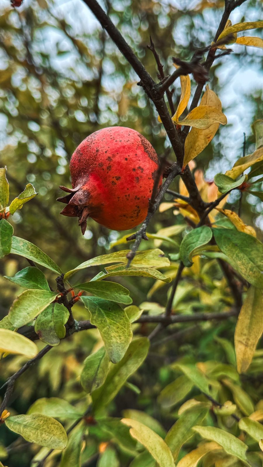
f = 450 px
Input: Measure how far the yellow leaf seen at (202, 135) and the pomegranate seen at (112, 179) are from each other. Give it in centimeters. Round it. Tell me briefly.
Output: Estimated: 8cm.
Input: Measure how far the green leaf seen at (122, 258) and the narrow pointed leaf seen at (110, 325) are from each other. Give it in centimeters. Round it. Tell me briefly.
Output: Estimated: 5cm.
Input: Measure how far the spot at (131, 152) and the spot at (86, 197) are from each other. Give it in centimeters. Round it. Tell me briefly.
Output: Estimated: 5cm.
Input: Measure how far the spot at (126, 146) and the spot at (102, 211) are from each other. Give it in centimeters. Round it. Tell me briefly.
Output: Estimated: 5cm.
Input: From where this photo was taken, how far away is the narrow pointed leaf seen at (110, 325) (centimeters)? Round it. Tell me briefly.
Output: Roughly 30cm.
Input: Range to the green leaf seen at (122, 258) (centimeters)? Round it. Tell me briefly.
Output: 33cm from the camera.
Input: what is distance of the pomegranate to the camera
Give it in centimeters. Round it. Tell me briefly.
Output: Somewhere near 32cm.
